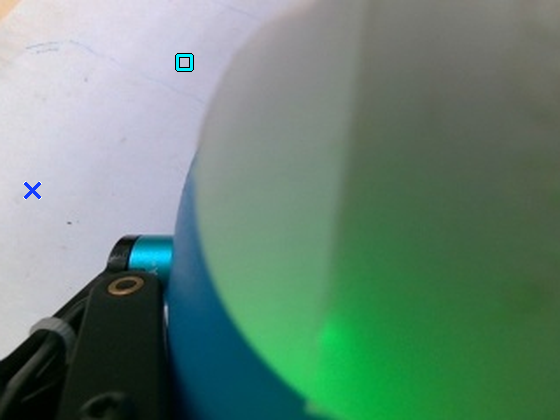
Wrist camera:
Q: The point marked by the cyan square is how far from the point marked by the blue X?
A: about 12.0 centimetres
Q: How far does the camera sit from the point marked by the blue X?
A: about 22.7 centimetres
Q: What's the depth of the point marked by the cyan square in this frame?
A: about 25.0 centimetres
